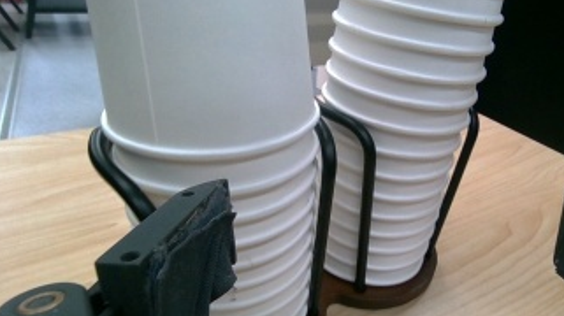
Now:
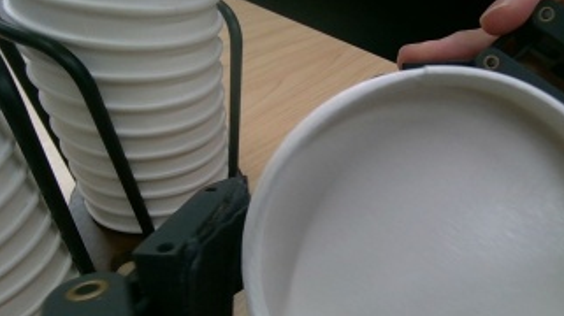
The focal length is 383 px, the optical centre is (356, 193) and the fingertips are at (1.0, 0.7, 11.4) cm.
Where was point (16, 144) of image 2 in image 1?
[318, 197]
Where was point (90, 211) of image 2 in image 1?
[325, 256]
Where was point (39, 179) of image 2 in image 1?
[321, 224]
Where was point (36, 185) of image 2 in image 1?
[314, 227]
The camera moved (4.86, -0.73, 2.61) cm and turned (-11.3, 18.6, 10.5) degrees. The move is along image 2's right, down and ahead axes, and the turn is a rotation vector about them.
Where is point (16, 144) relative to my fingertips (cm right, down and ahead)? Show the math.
Match in image 1: (318, 197)
Lens distortion: small
Without the rotation = (318, 197) rotated by (11.3, -18.6, -10.5) degrees = (176, 137)
Shift in x = 176 - 16 = 160 px
Pixels from centre = 176 - 356 = -180 px
Depth = (focal length * move right - pixels from centre * move ahead) / shift = (383 * 4.86 - (-180) * 2.61) / 160 = (1861.38 - (-469.8)) / 160 = 2331.18 / 160 = 14.6 cm
Right of the camera = (x - centre x) * depth / focal length = (16 - 356) * 14.6 / 383 = -13.0 cm
Down from the camera = (y - centre y) * depth / focal length = (144 - 193) * 14.6 / 383 = -1.9 cm
Offset = (right, down, depth) - fingertips = (-13.0, -1.9, 14.6) - (1.0, 0.7, 11.4) = (-14.0, -2.6, 3.2) cm
Between the fingers? no
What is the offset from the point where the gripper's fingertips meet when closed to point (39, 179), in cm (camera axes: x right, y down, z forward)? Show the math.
Match in image 1: (321, 224)
Lens distortion: small
Without the rotation = (321, 224) rotated by (11.3, -18.6, -10.5) degrees = (187, 166)
Shift in x = 187 - 39 = 148 px
Pixels from centre = 187 - 356 = -169 px
Depth = (focal length * move right - pixels from centre * move ahead) / shift = (383 * 4.86 - (-169) * 2.61) / 148 = (1861.38 - (-441.09)) / 148 = 2302.47 / 148 = 15.6 cm
Right of the camera: about -13.1 cm
Down from the camera: about -0.5 cm
Offset = (right, down, depth) - fingertips = (-13.1, -0.5, 15.6) - (1.0, 0.7, 11.4) = (-14.1, -1.2, 4.2) cm
Between the fingers? no
